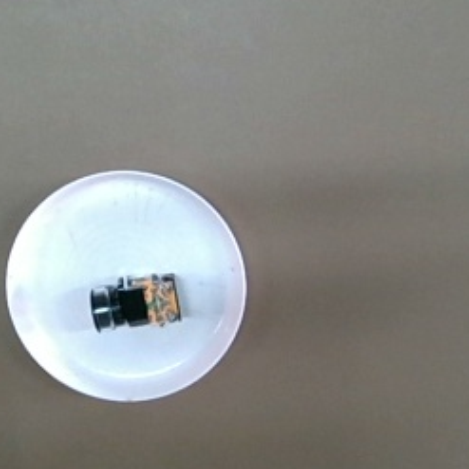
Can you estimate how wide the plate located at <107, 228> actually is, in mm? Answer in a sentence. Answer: Edge to edge, the plate located at <107, 228> spans 186 millimetres.
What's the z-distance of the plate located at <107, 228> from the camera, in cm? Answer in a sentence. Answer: The depth of the plate located at <107, 228> is 57.4 centimetres.
